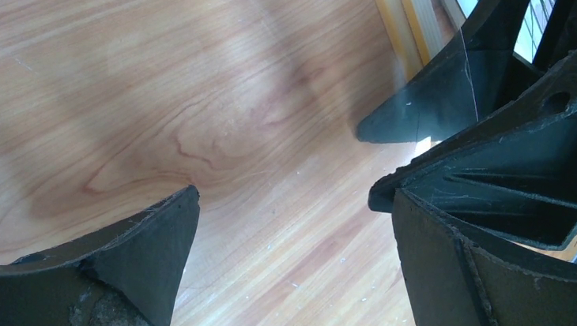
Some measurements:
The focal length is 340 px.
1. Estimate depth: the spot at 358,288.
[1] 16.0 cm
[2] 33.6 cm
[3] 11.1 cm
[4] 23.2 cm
4
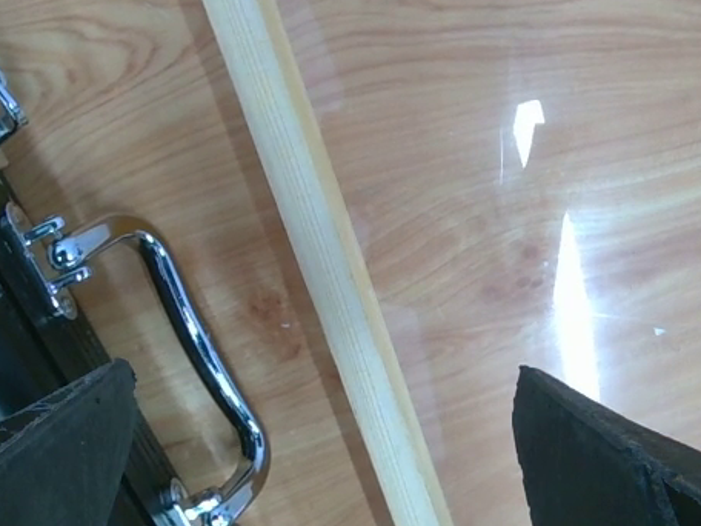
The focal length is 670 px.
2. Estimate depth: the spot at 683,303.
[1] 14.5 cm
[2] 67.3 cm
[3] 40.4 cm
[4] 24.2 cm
4
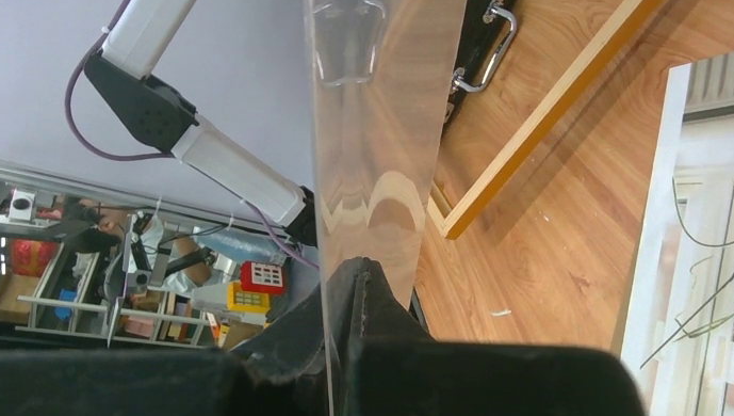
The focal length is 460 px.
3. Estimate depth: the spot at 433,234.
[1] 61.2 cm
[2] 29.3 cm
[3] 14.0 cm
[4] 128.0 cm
1
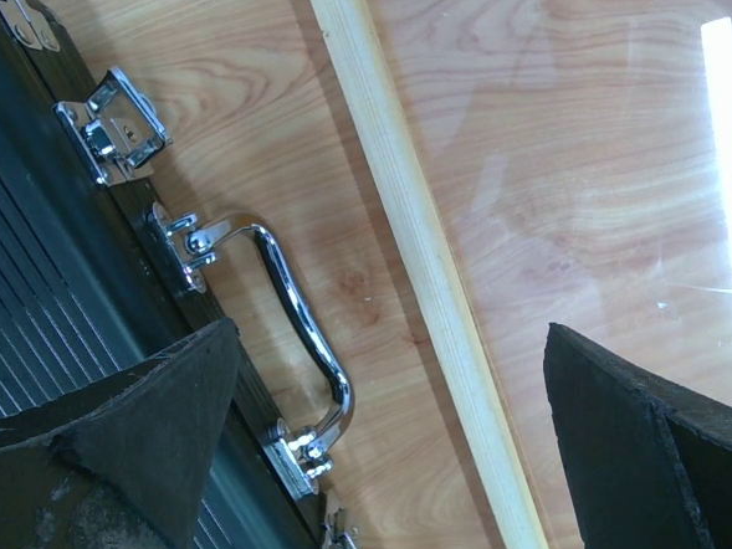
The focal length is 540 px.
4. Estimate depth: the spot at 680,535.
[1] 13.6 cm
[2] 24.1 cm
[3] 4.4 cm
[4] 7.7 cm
4
